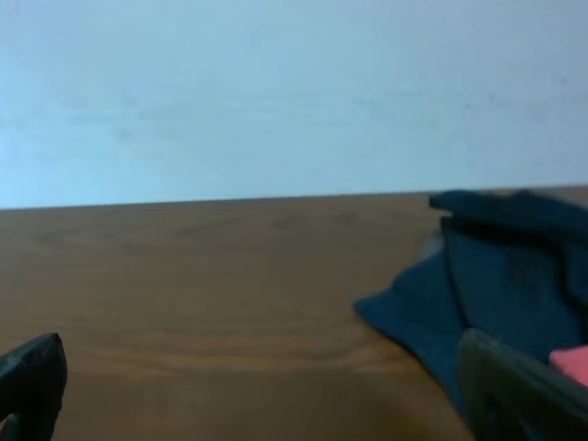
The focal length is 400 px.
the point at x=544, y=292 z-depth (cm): 32.8
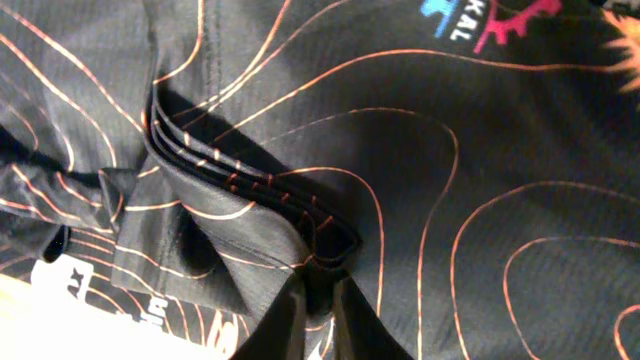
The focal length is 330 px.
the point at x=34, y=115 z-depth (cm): 11.1
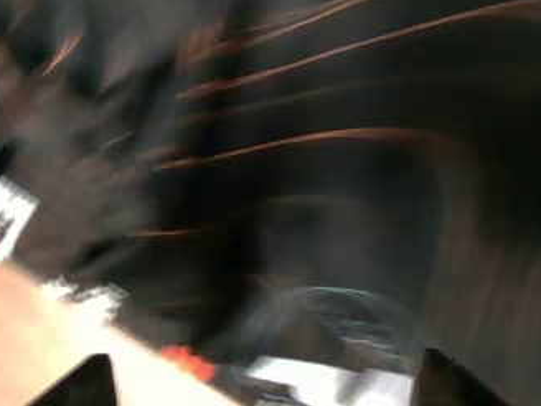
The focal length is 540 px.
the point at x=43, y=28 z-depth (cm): 14.7
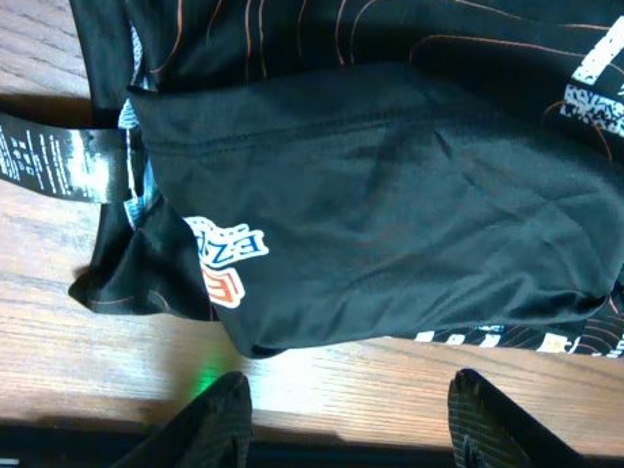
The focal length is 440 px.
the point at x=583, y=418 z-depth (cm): 34.2
